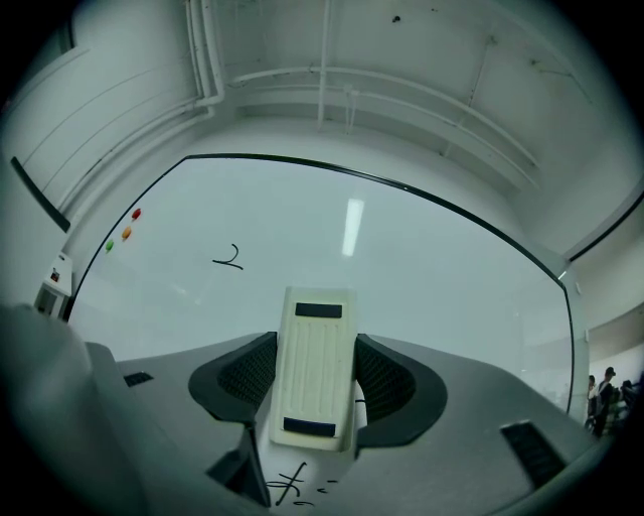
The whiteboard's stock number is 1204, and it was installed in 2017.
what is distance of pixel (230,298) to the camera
It's about 13.3 centimetres away.

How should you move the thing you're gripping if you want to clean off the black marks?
Press it flat and wipe across them.

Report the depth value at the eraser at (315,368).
I'd say 8.1 centimetres.

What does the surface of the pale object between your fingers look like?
It has long raised ridges running along it, with a dark strip near each end.

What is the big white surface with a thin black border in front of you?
It is a whiteboard.

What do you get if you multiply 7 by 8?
56

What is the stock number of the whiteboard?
1204

